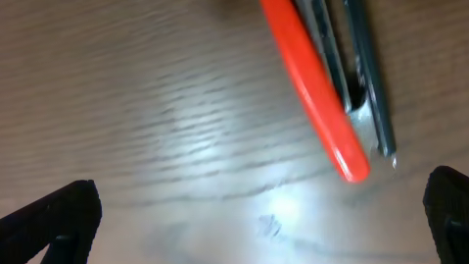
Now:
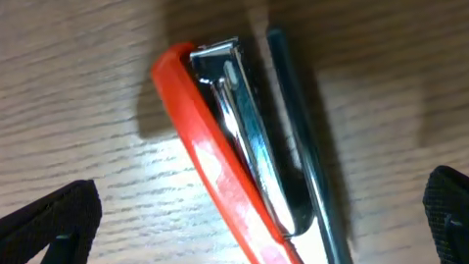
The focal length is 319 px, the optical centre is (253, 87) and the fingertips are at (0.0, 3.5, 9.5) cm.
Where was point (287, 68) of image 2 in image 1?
out of view
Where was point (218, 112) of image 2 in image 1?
[302, 16]
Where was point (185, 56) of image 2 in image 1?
out of view
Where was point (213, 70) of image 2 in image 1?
out of view
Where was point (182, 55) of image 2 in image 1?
out of view
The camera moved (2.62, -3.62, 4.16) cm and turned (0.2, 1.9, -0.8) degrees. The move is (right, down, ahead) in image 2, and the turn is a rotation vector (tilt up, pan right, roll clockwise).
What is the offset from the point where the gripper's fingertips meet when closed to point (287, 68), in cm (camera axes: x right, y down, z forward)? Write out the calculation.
In image 1: out of view, so can't triangulate
Depth ≈ 9.7 cm
Right of the camera = (x - centre x) × depth / focal length = (287 - 253) × 9.7 / 319 = 1.0 cm
Down from the camera = (y - centre y) × depth / focal length = (68 - 87) × 9.7 / 319 = -0.6 cm
Offset = (right, down, depth) - fingertips = (1.0, -0.6, 9.7) - (0.0, 3.5, 9.5) = (1.0, -4.1, 0.2) cm
Is that point where the fingertips would close? no
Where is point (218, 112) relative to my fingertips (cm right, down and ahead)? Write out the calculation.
In image 1: (302, 16)
Lens distortion: small
Without the rotation = (302, 16) rotated by (-0.2, -1.9, 0.8) degrees = (292, 18)
Shift in y = 18 - 112 = -94 px
Pixels from centre = 18 - 87 = -69 px
Depth = (focal length × move down - pixels from centre × move ahead) / shift = (319 × (-3.62) - (-69) × 4.16) / (-94) = (-1154.78 - (-287.04)) / (-94) = -867.74 / (-94) = 9.2 cm
Right of the camera = (x - centre x) × depth / focal length = (218 - 253) × 9.2 / 319 = -1.0 cm
Down from the camera = (y - centre y) × depth / focal length = (112 - 87) × 9.2 / 319 = 0.7 cm
Offset = (right, down, depth) - fingertips = (-1.0, 0.7, 9.2) - (0.0, 3.5, 9.5) = (-1.0, -2.8, -0.3) cm
Is that point where the fingertips would close? no
